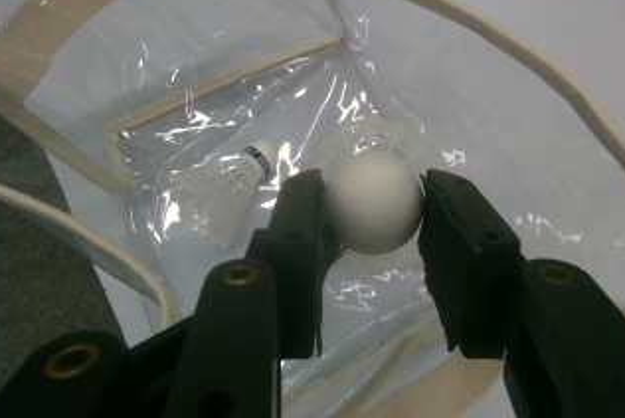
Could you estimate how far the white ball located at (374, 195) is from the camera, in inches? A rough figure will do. It's 4 in away.
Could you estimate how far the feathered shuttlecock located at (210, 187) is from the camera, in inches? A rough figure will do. It's 11 in away.
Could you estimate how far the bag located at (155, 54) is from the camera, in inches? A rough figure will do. It's 13 in away.
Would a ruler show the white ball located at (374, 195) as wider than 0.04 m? Nope.
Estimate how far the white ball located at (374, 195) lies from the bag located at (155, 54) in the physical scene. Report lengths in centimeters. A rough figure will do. roughly 30 cm
